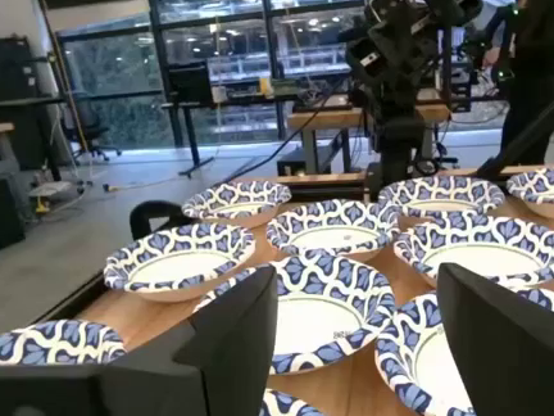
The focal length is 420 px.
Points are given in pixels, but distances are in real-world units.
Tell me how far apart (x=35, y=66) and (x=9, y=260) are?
2.17 m

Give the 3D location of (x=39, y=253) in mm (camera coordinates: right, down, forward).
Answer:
(-1708, 330, 3156)

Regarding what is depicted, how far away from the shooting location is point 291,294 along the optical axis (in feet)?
1.46

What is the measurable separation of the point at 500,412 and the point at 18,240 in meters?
4.03

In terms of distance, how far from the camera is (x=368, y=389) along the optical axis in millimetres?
316

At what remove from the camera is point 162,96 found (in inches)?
172.54

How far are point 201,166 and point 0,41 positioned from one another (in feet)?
6.92

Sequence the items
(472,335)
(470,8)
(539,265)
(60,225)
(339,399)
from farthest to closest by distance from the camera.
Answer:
(60,225) → (470,8) → (539,265) → (339,399) → (472,335)

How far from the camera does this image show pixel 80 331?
1.286 feet

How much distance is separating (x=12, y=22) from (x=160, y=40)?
4.429 ft

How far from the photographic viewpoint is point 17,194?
3.66m

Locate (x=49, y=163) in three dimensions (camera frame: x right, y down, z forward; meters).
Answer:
(-2.202, -0.430, 4.252)

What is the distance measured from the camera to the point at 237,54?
4138mm

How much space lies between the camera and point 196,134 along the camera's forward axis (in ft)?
14.82

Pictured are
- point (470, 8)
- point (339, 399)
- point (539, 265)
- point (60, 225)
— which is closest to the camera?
point (339, 399)

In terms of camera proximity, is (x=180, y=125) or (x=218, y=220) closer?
(x=218, y=220)

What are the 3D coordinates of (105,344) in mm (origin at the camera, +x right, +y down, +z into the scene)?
(-146, 117, 370)

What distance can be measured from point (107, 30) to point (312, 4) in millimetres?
2063

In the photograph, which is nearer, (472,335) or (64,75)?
(472,335)

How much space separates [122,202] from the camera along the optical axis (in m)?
4.12

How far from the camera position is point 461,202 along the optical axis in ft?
2.15

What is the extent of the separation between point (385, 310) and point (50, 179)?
15.020ft

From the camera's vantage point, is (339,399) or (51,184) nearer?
(339,399)
